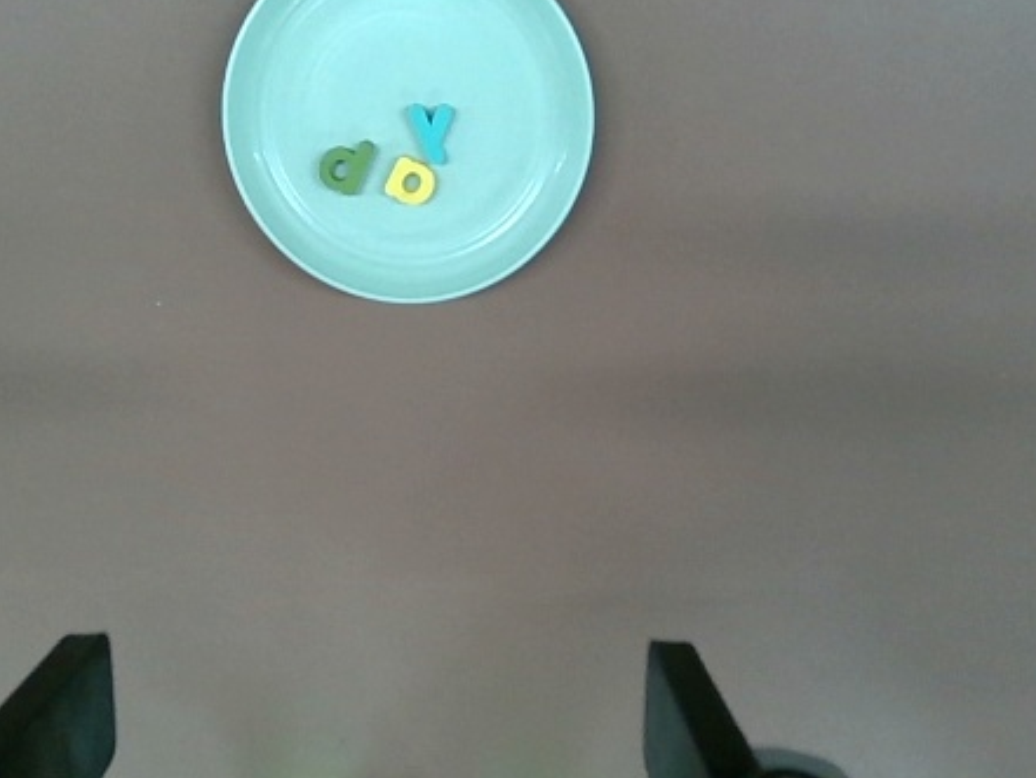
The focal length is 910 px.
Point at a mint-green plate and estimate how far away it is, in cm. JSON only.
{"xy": [391, 19], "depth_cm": 48.7}
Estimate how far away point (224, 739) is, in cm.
65.0
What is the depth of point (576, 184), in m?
0.495
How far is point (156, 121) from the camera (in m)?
0.509
